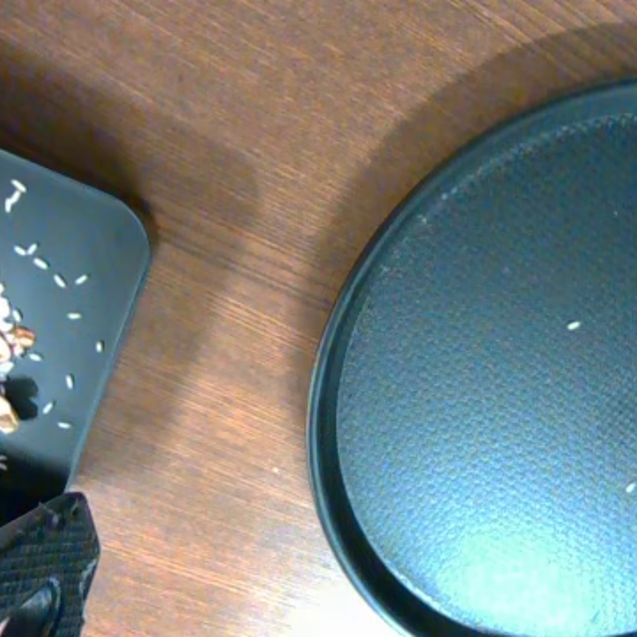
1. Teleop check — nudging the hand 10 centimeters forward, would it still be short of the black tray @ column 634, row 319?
yes
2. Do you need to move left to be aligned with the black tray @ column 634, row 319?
no
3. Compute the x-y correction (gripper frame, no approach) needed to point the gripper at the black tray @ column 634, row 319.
14.3 centimeters right, 6.9 centimeters down
